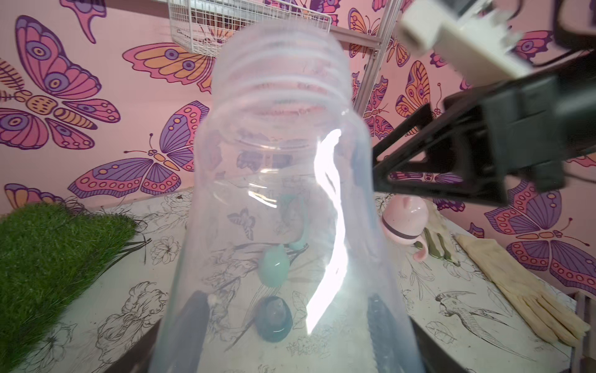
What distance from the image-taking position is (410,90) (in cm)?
71.3

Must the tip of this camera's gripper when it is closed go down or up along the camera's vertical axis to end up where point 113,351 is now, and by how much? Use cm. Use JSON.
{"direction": "down", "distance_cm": 16.2}

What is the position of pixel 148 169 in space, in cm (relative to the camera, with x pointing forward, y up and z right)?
(51.4, 3.1, -34.2)

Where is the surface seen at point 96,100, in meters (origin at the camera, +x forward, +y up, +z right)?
(0.401, 0.148, -0.367)

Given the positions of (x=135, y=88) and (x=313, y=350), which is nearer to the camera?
(x=313, y=350)

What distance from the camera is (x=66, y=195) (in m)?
0.443

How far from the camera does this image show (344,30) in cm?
63.2

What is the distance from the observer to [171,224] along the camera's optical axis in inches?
18.24

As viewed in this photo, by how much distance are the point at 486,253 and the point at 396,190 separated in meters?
0.601

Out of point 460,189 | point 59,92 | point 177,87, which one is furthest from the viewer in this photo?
point 177,87

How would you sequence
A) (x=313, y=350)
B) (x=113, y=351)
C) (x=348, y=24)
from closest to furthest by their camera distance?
(x=313, y=350) → (x=113, y=351) → (x=348, y=24)

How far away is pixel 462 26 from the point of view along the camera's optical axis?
13.8 centimetres

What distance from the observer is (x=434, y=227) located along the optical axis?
59.0cm

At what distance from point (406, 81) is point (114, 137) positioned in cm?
86.0

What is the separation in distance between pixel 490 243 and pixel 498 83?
658 millimetres

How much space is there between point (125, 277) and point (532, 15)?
3.224 feet

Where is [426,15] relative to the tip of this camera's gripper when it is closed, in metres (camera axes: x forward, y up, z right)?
(0.047, 0.157, 0.095)

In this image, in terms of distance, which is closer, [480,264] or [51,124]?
[51,124]

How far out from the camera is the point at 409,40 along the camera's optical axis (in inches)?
6.13

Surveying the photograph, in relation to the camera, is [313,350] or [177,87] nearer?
[313,350]

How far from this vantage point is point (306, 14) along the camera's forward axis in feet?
1.850

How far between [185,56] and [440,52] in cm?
47.6

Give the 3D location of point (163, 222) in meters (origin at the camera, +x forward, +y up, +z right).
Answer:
(0.466, -0.082, -0.276)

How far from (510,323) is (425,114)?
19.33 inches

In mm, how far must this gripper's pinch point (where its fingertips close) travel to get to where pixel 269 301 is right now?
81

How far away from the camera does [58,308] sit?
0.289m

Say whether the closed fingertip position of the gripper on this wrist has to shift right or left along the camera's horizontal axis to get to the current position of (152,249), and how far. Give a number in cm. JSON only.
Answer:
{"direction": "left", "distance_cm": 26.5}
